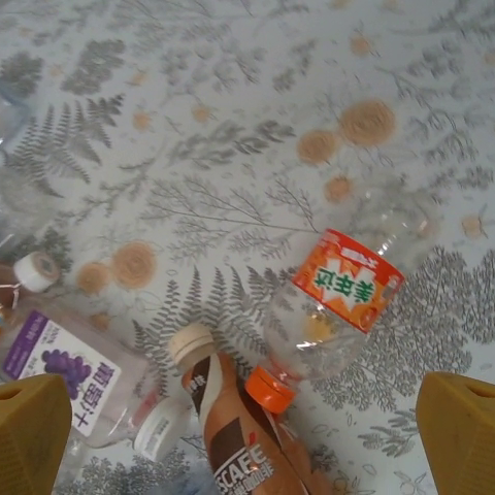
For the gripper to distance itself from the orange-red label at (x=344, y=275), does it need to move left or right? left
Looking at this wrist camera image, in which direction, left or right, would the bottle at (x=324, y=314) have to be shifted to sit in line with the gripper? left
